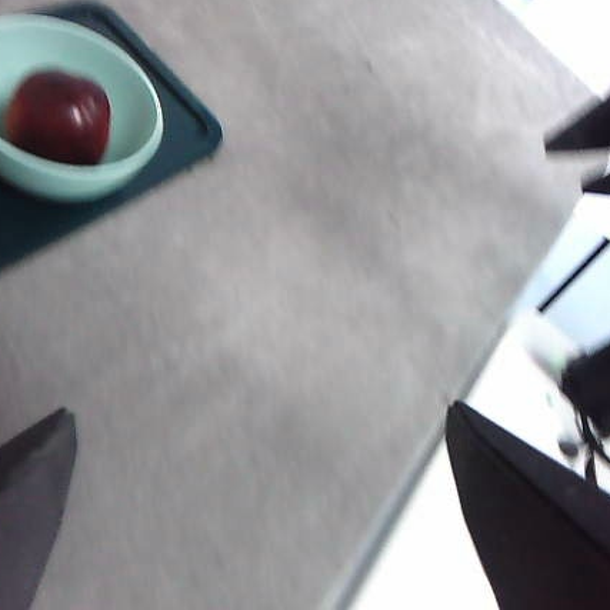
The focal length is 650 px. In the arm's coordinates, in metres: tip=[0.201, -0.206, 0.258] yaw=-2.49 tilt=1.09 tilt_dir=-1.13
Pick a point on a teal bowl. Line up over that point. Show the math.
Teal bowl: pixel (3, 49)
Going straight down, the gripper lands: below the image
Error right in the image ~ -0.108 m
Error up in the image ~ 0.306 m
Image right, in the arm's axes = (cos(yaw), sin(yaw)) = (cos(-2.49), sin(-2.49)) = (-0.795, -0.606)
Image up, in the arm's axes = (-sin(yaw), cos(yaw)) = (0.606, -0.795)
Move = error right * image right + error up * image up = -0.108 * (-0.795, -0.606) + 0.306 * (0.606, -0.795) = (0.271, -0.178) m
New position = tip + move = (0.201, -0.206) + (0.271, -0.178) = (0.472, -0.384) m
Length of the move = sqrt(0.271**2 + (-0.178)**2) = 0.324 m
Already lined up (within 0.02 m)? 0.324 >= 0.02, so no
